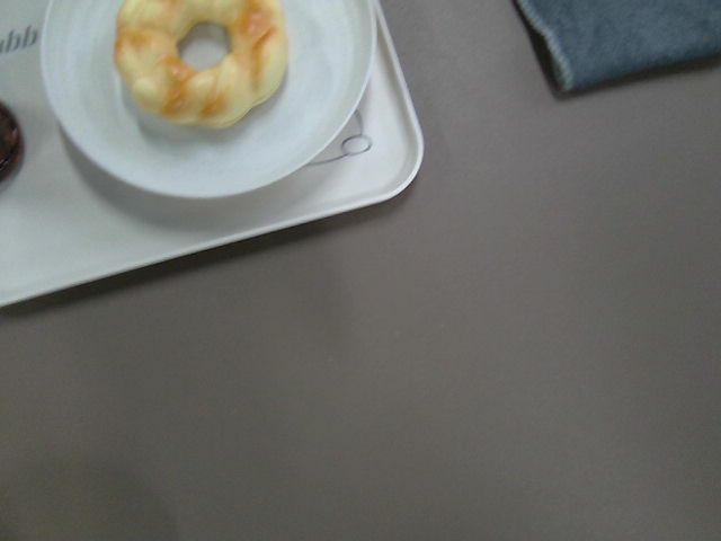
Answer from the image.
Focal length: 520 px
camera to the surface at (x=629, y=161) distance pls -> about 32 cm
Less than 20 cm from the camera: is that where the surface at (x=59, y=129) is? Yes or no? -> no
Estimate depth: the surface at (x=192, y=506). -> about 30 cm
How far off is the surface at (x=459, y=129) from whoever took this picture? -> about 33 cm
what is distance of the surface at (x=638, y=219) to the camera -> about 31 cm
